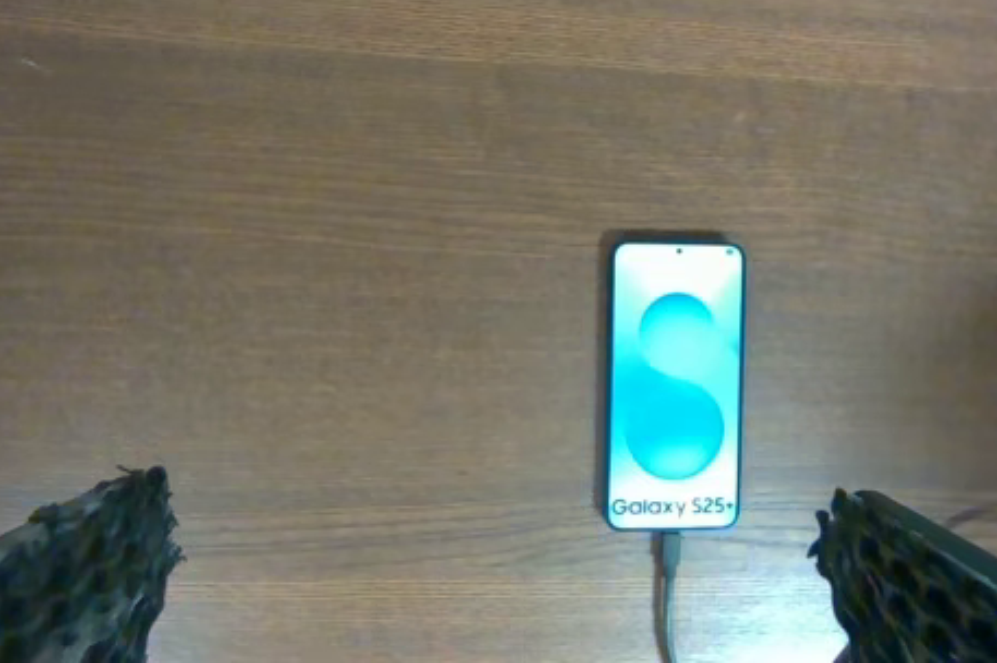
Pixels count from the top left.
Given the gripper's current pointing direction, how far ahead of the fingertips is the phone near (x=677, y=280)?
27.7 cm forward.

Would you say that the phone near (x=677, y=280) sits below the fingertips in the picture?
No.

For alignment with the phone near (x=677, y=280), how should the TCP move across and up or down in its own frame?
9.0 cm right and 10.2 cm down.

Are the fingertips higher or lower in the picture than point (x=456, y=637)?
Higher.

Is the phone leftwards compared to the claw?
No

